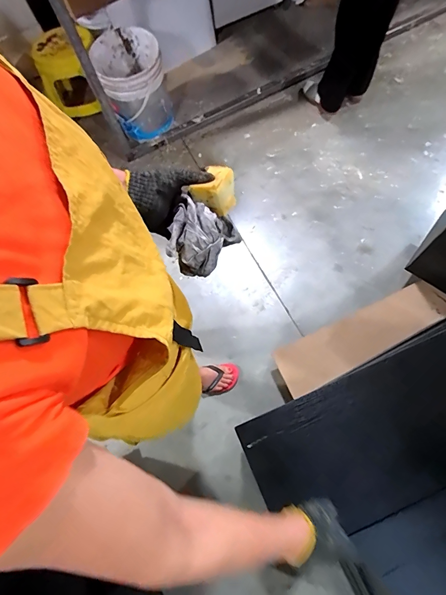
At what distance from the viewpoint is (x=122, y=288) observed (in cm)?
28.7

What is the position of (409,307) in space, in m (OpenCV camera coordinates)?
(0.725, 0.038, 1.308)

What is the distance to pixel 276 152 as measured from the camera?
1705 mm

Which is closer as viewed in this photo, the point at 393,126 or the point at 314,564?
the point at 314,564

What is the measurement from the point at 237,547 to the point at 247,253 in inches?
48.44

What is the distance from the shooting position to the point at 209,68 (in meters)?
2.006

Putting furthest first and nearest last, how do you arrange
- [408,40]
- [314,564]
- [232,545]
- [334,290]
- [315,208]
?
[408,40]
[315,208]
[334,290]
[314,564]
[232,545]

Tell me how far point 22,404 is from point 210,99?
203.3 centimetres

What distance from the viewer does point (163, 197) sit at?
0.498m

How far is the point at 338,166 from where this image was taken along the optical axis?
1619 millimetres

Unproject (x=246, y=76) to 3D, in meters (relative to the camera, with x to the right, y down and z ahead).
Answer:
(0.132, -1.226, 1.876)

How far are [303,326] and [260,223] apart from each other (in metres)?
0.527

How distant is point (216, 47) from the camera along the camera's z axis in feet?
6.586

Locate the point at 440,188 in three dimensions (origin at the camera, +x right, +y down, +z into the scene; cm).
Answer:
(101.0, -50.8, 156.8)

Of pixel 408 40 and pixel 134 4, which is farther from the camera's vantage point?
pixel 408 40

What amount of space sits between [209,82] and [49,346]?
212.6 cm

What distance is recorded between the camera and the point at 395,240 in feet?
4.828

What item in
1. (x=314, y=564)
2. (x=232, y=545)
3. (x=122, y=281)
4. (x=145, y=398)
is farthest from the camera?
(x=314, y=564)

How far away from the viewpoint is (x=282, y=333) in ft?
4.457

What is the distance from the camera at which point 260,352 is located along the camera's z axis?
134.1 centimetres

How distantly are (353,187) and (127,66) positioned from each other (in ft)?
4.026

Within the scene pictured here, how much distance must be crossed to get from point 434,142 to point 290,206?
0.774m

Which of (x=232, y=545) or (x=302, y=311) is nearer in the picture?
(x=232, y=545)
